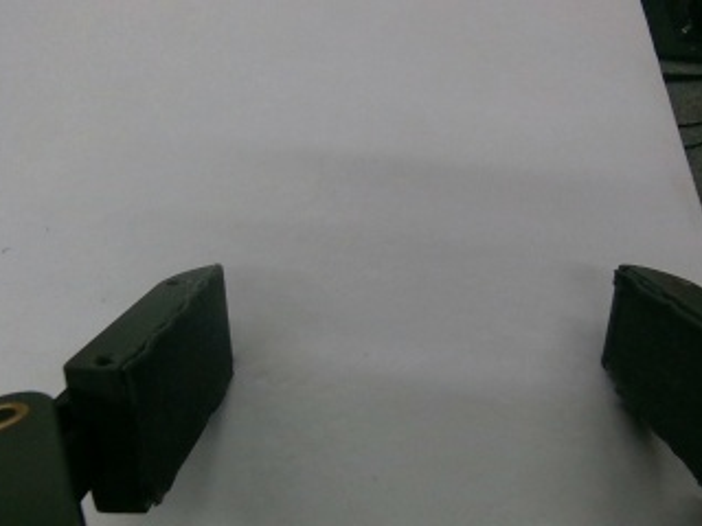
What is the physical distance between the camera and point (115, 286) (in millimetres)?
116

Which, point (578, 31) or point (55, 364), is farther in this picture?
point (578, 31)

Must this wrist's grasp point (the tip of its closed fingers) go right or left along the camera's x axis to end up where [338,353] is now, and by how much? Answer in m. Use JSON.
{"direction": "left", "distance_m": 0.018}

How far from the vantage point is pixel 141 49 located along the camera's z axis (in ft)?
0.51

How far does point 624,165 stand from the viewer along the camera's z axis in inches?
5.00

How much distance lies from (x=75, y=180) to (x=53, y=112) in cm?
2.8

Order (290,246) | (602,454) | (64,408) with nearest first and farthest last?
1. (64,408)
2. (602,454)
3. (290,246)

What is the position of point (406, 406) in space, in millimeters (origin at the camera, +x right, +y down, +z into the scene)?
(12, 30, 100)

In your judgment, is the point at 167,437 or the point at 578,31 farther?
the point at 578,31

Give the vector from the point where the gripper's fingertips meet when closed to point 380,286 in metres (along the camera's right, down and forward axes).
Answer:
(-0.008, -0.001, 0.001)

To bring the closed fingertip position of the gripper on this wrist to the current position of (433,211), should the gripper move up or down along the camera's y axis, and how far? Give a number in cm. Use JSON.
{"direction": "up", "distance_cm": 2.0}

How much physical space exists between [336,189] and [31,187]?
0.266ft

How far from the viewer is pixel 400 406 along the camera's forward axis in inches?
3.93

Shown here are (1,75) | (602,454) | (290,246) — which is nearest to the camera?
(602,454)

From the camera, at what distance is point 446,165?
0.423 feet

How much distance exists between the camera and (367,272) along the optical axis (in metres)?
0.11

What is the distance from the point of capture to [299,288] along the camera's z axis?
0.11 meters

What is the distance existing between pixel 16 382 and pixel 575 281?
0.13 m

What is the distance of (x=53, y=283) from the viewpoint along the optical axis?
0.384ft

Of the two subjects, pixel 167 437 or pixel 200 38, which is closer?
pixel 167 437

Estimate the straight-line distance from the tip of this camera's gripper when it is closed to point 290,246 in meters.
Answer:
0.03

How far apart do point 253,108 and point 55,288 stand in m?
0.07

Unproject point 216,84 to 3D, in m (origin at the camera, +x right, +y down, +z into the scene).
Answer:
(-0.041, -0.054, 0.147)

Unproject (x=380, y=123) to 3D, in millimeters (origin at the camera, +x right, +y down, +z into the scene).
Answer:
(9, -40, 137)

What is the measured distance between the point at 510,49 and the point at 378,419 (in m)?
0.12

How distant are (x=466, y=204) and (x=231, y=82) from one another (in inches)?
3.19

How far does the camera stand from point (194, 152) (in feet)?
0.44
